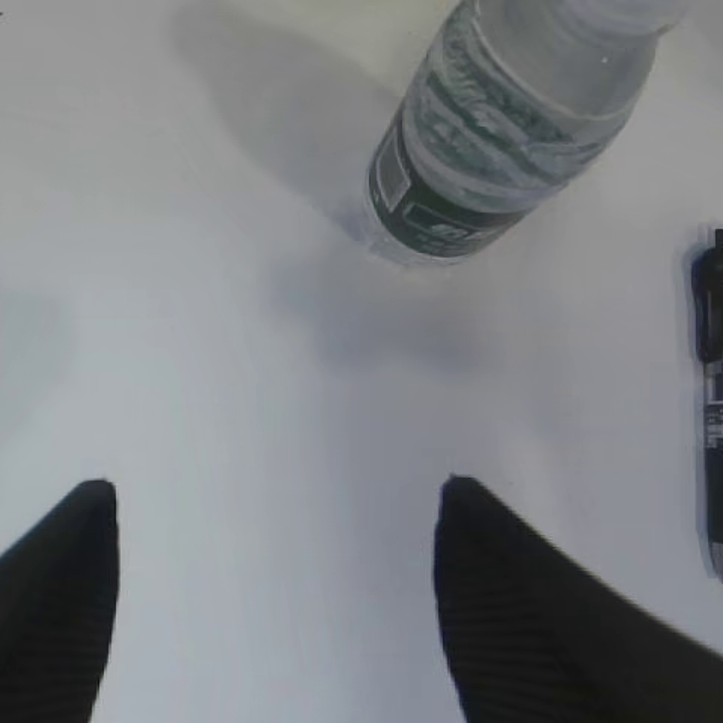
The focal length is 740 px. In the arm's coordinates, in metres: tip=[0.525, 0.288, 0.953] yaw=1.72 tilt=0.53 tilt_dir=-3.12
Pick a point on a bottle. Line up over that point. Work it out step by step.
Bottle: pixel (526, 86)
Spot straight below the gripper: (236, 486)
Gap right in the image ≈ 0.063 m
Gap up in the image ≈ 0.101 m
Image right, in the arm's axes = (cos(yaw), sin(yaw)) = (cos(1.72), sin(1.72)) = (-0.149, 0.989)
Image up, in the arm's axes = (-sin(yaw), cos(yaw)) = (-0.989, -0.149)
Move = gap right × image right + gap up × image up = 0.063 × (-0.149, 0.989) + 0.101 × (-0.989, -0.149) = (-0.109, 0.047) m
New position = tip + move = (0.525, 0.288) + (-0.109, 0.047) = (0.416, 0.335) m
Length of the move = √((-0.109)² + 0.047²) = 0.119 m
Already lined up (within 0.02 m)? 0.119 ≥ 0.02, so no
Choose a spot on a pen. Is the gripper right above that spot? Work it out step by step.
Pen: pixel (713, 271)
Spot straight below the gripper: (236, 486)
Gap right in the image ≈ 0.190 m
Gap up in the image ≈ 0.088 m
Image right, in the arm's axes = (cos(yaw), sin(yaw)) = (cos(1.72), sin(1.72)) = (-0.149, 0.989)
Image up, in the arm's axes = (-sin(yaw), cos(yaw)) = (-0.989, -0.149)
Move = gap right × image right + gap up × image up = 0.190 × (-0.149, 0.989) + 0.088 × (-0.989, -0.149) = (-0.115, 0.175) m
New position = tip + move = (0.525, 0.288) + (-0.115, 0.175) = (0.410, 0.463) m
Length of the move = √((-0.115)² + 0.175²) = 0.209 m
Lined up (within 0.02 m)? 0.209 ≥ 0.02, so no
